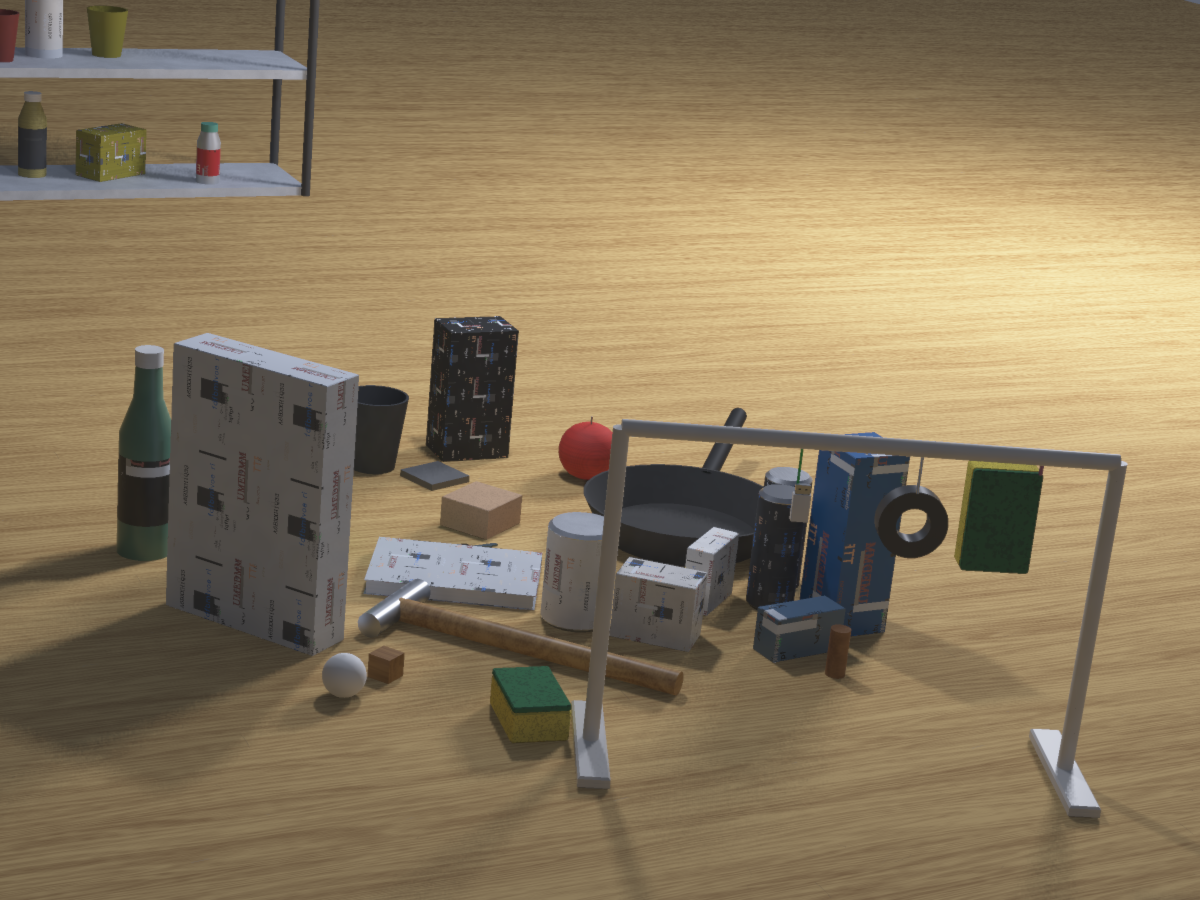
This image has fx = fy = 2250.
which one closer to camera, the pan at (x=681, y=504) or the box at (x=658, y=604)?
box

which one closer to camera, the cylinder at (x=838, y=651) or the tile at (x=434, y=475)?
cylinder

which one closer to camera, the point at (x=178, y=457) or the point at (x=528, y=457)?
point at (x=178, y=457)

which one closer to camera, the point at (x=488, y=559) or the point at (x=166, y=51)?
point at (x=488, y=559)

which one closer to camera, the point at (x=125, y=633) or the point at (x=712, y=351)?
point at (x=125, y=633)

